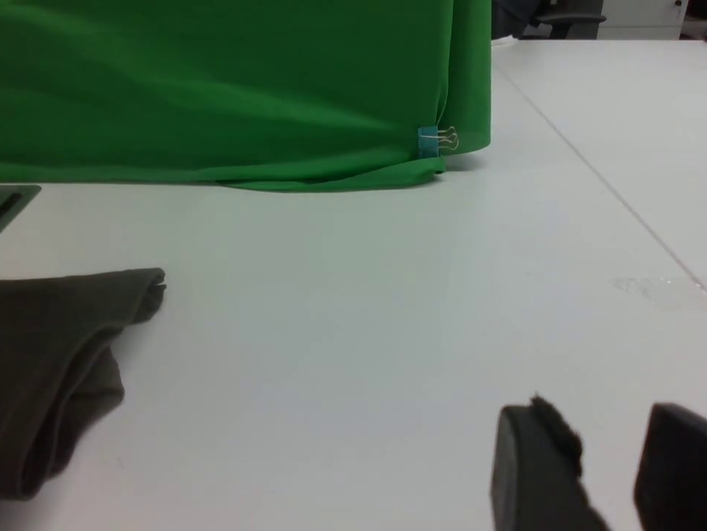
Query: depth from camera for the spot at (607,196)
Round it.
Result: 0.63 m.
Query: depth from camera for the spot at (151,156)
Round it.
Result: 0.65 m.
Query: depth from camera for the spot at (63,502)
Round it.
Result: 0.32 m.
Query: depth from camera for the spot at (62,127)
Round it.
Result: 0.64 m.
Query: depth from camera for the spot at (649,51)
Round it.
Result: 1.15 m.
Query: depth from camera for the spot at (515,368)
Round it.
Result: 0.41 m.
